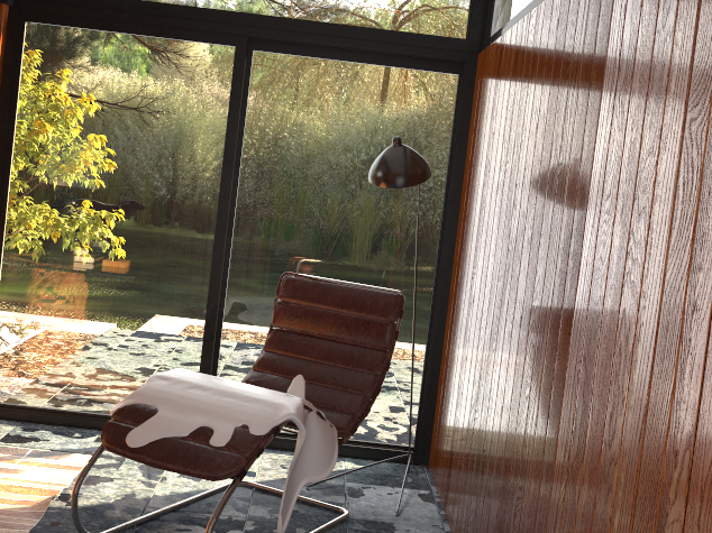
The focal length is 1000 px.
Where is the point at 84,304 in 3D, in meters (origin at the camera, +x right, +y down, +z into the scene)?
(-1.28, 0.18, 4.70)

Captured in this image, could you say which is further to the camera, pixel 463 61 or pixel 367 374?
pixel 463 61

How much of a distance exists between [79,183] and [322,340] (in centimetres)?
143

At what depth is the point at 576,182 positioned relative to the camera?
2.53 metres

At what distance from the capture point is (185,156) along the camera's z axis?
183 inches

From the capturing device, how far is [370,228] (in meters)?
4.75

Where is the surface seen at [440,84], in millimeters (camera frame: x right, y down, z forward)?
(402, -863, 4693)

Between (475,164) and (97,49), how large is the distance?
1.84m

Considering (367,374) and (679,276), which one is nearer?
(679,276)

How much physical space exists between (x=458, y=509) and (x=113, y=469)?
145 cm

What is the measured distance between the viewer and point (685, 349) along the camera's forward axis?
1682mm

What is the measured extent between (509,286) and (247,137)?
6.14 feet

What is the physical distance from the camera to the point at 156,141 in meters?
4.64

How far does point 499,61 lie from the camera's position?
3987 mm

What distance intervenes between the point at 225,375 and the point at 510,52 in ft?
6.83

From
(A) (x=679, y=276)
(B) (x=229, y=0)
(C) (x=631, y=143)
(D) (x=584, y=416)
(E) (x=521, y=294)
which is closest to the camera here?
(A) (x=679, y=276)

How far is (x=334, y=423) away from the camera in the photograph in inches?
151

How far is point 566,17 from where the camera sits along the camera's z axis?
285 cm

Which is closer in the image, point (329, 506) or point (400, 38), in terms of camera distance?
point (329, 506)

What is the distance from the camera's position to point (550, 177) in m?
2.83

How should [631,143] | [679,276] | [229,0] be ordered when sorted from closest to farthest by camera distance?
[679,276] → [631,143] → [229,0]

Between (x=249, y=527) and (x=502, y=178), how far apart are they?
1.58m

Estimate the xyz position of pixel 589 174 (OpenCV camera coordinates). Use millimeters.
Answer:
(566, -224, 2418)
